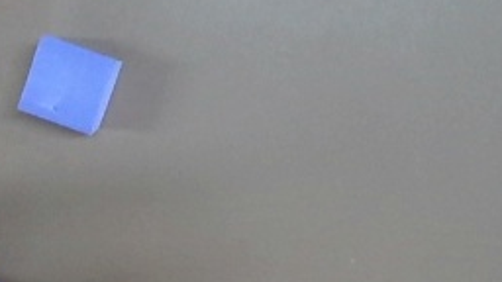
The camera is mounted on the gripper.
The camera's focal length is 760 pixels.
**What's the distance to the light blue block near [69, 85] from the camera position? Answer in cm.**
about 57.2 centimeters

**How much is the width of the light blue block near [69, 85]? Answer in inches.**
about 2.4 inches

